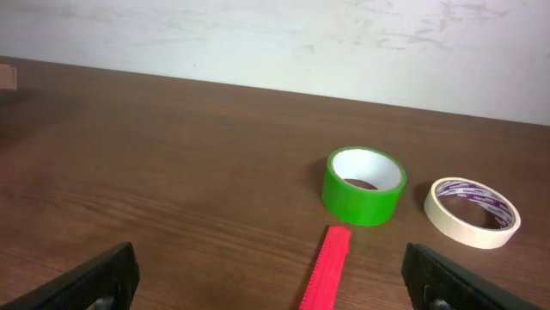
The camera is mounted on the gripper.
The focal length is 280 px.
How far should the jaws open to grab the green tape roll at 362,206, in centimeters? About 8.1 centimeters, judging by the image.
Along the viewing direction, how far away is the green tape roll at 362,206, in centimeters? Its depth is about 30.2 centimeters.
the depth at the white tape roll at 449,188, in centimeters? Roughly 35.8 centimeters.
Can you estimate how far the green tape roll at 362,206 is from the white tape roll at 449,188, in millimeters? 144 millimeters or so.
